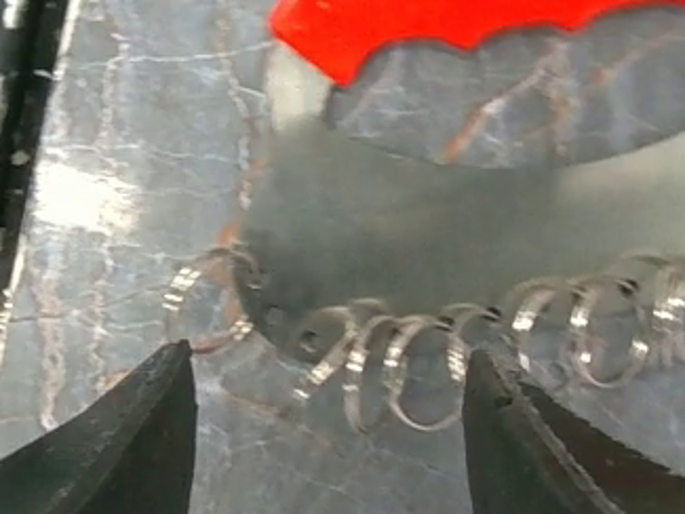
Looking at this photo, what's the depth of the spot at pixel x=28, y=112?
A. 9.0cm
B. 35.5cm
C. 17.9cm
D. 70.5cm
C
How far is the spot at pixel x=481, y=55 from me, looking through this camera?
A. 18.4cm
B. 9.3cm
A
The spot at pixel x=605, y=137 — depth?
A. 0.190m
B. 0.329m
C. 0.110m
A
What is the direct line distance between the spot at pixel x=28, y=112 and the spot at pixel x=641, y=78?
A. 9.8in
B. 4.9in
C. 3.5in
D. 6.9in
B
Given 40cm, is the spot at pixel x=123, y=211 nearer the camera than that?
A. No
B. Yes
B
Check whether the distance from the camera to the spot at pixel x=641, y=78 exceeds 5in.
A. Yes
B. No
A
